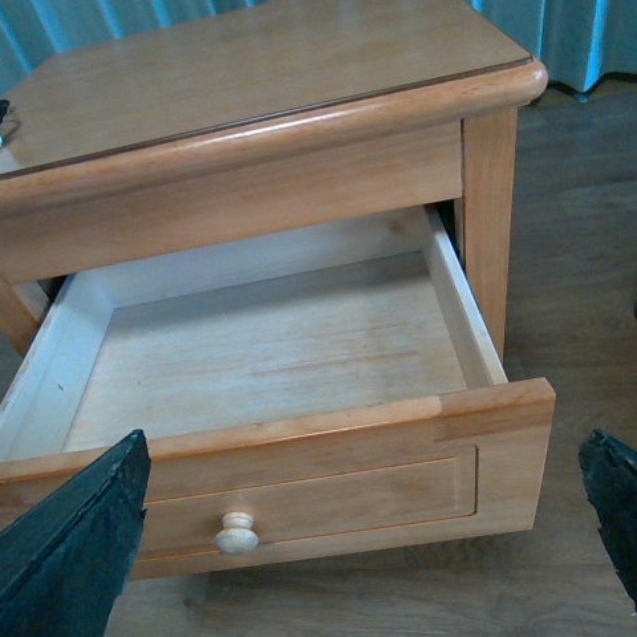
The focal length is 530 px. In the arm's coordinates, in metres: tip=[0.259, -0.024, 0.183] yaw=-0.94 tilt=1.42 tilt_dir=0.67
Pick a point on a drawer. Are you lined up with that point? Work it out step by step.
Drawer: at (309, 378)
Spot straight below the gripper: below the image
Offset right in the image ≈ -0.063 m
Offset up in the image ≈ 0.250 m
Image right, in the arm's axes = (cos(yaw), sin(yaw)) = (cos(-0.94), sin(-0.94)) = (0.590, -0.808)
Image up, in the arm's axes = (-sin(yaw), cos(yaw)) = (0.808, 0.590)
Move = offset right × image right + offset up × image up = -0.063 × (0.590, -0.808) + 0.250 × (0.808, 0.590) = (0.165, 0.198) m
New position = tip + move = (0.259, -0.024) + (0.165, 0.198) = (0.424, 0.174) m
Length of the move = √(0.165² + 0.198²) = 0.258 m
Lined up (within 0.02 m)? 0.258 ≥ 0.02, so no
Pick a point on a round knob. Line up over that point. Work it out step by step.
Round knob: at (236, 540)
Spot straight below the gripper: below the image
Offset right in the image ≈ -0.096 m
Offset up in the image ≈ 0.092 m
Image right, in the arm's axes = (cos(yaw), sin(yaw)) = (cos(-0.94), sin(-0.94)) = (0.590, -0.808)
Image up, in the arm's axes = (-sin(yaw), cos(yaw)) = (0.808, 0.590)
Move = offset right × image right + offset up × image up = -0.096 × (0.590, -0.808) + 0.092 × (0.808, 0.590) = (0.018, 0.132) m
New position = tip + move = (0.259, -0.024) + (0.018, 0.132) = (0.277, 0.108) m
Length of the move = √(0.018² + 0.132²) = 0.133 m
Lined up already (within 0.02 m)? 0.133 ≥ 0.02, so no
